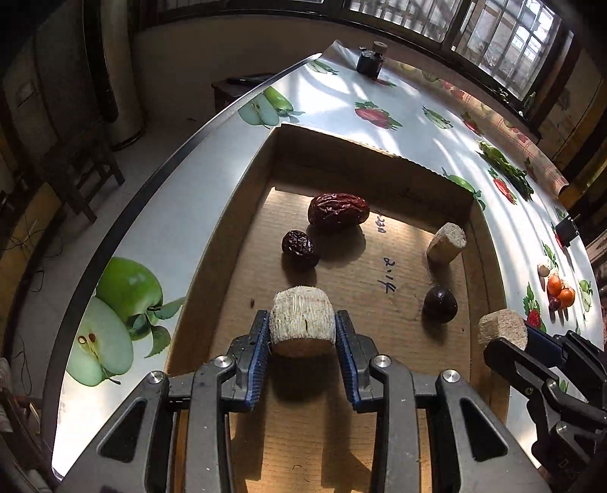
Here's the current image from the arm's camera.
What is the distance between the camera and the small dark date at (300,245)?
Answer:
0.142 m.
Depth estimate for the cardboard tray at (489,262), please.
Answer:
0.151 m.
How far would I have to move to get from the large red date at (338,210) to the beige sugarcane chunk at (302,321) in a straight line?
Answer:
0.078 m.
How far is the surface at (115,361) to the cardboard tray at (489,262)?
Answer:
0.282 m.
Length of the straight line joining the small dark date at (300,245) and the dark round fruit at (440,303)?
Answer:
0.102 m.
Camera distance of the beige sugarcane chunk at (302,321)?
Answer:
0.102 m.
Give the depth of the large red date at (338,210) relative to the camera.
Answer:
0.148 m.
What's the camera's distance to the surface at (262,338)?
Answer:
0.096 m.
